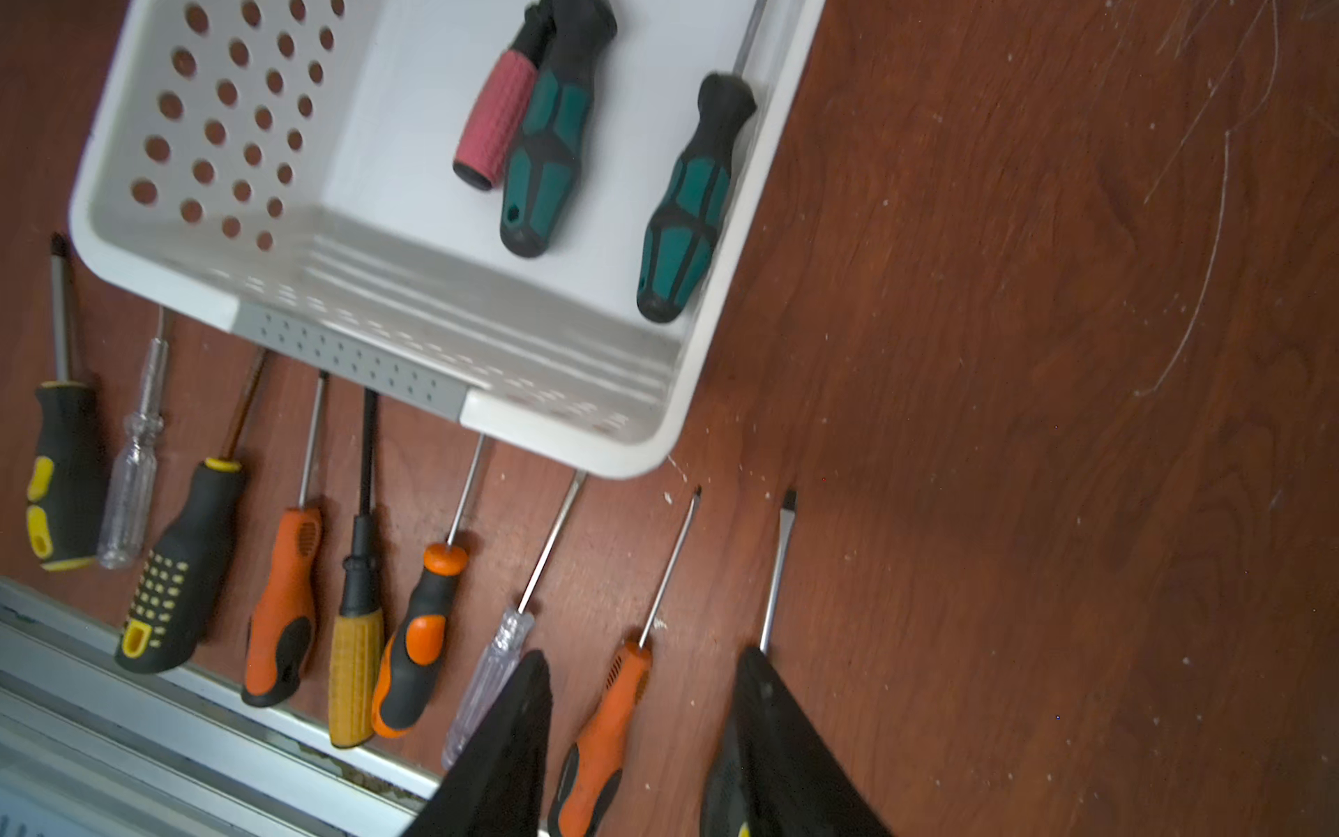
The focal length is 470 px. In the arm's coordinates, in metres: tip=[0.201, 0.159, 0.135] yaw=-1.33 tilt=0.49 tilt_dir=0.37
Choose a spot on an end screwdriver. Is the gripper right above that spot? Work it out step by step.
End screwdriver: pixel (281, 626)
Going straight down, the gripper lands at: (659, 528)
Error right in the picture ≈ -0.170 m
Error up in the picture ≈ -0.038 m
Picture right, in the arm's axes = (cos(yaw), sin(yaw)) = (cos(-1.33), sin(-1.33)) = (0.238, -0.971)
Picture up, in the arm's axes = (-sin(yaw), cos(yaw)) = (0.971, 0.238)
Move = error right × picture right + error up × picture up = -0.170 × (0.238, -0.971) + (-0.038) × (0.971, 0.238) = (-0.077, 0.156) m
Goal = tip + move = (0.201, 0.159) + (-0.077, 0.156) = (0.124, 0.315) m
Length of the move = √((-0.077)² + 0.156²) = 0.174 m
Lined up (within 0.02 m)? 0.174 ≥ 0.02, so no
